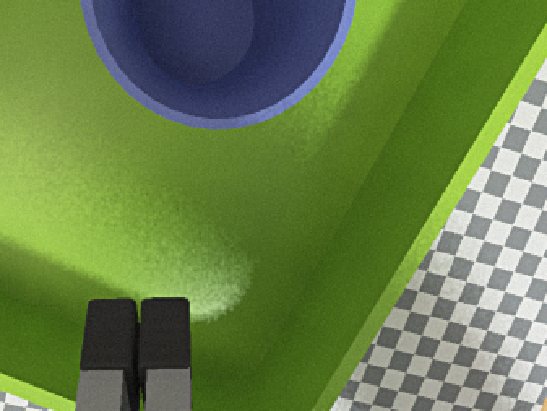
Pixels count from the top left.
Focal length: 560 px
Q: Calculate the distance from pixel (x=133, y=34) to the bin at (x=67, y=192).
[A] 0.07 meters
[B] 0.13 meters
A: A
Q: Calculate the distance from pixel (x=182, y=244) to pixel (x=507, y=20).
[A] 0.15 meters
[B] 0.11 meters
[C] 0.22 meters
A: A
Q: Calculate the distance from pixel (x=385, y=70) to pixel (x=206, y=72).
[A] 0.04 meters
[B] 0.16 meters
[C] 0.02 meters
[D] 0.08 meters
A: D
